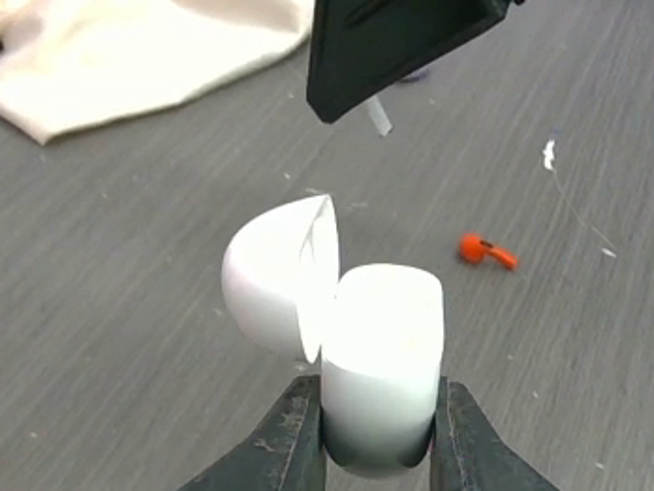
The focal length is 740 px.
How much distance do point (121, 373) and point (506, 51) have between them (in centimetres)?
37.3

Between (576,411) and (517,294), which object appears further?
(517,294)

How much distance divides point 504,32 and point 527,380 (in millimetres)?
335

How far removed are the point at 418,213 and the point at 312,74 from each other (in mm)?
184

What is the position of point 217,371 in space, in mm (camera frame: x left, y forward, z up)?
(52, 349, -60)

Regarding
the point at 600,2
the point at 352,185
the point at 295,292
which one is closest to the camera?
the point at 295,292

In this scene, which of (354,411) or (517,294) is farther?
(517,294)

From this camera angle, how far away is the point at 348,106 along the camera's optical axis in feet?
0.843

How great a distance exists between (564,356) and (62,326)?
248mm

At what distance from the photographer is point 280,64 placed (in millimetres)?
546

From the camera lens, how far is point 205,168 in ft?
1.512

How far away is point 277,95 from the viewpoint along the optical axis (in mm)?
518

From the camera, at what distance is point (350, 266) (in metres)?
0.397

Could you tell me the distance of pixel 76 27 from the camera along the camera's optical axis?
0.505 meters

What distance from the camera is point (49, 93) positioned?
494 millimetres

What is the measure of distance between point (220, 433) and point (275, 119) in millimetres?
241

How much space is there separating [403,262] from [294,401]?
0.277 m

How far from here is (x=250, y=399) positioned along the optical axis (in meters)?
0.336

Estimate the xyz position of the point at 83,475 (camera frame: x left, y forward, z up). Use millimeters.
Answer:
(103, 311, -97)

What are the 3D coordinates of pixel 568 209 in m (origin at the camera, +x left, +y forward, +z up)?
(-0.142, 0.427, 0.021)

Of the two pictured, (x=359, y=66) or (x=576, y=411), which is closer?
(x=359, y=66)

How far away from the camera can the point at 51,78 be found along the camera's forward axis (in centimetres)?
50.1

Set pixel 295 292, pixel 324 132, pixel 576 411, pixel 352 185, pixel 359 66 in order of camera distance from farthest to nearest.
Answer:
pixel 324 132
pixel 352 185
pixel 576 411
pixel 359 66
pixel 295 292
